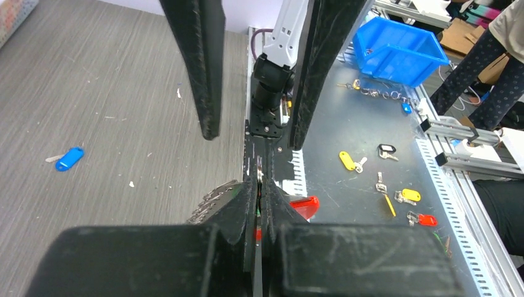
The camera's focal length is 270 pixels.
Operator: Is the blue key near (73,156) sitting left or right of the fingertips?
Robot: Left
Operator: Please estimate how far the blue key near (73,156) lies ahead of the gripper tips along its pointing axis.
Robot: About 196 mm
